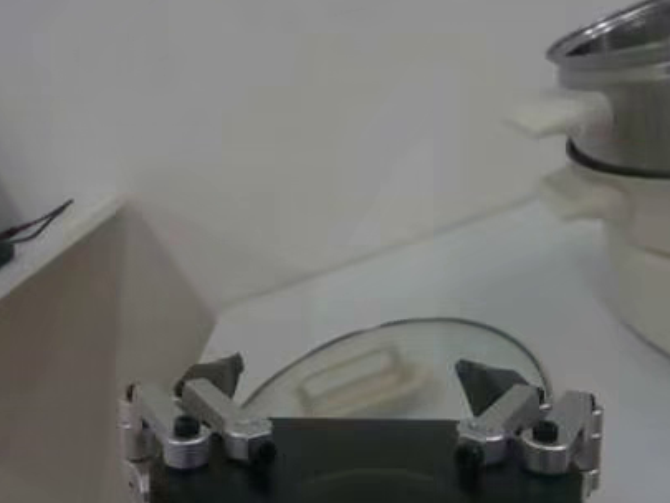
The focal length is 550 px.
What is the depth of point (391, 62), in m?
0.660
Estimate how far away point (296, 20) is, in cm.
64.7
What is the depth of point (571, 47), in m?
0.402
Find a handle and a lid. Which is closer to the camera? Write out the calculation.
Handle: pixel (564, 111), depth ≈ 32.7 cm
Lid: pixel (381, 371), depth ≈ 41.0 cm
Depths: 32.7 < 41.0
Closer: handle
